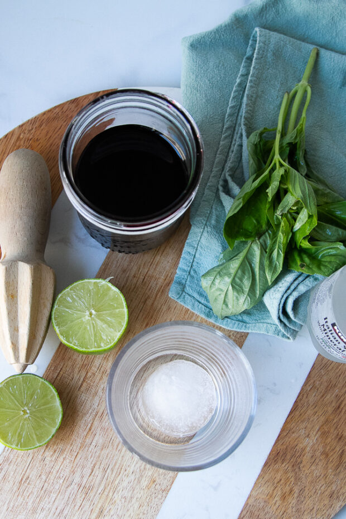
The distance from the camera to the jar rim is 423 millimetres.
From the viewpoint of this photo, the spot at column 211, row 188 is 489 millimetres away.
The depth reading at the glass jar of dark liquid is 455 millimetres.
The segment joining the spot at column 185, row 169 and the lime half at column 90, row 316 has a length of 110 millimetres.
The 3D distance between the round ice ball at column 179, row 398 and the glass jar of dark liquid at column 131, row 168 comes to 147 millimetres.
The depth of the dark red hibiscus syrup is 454 millimetres.
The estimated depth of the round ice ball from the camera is 474 millimetres.
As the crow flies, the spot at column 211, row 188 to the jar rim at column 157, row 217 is 78 millimetres.
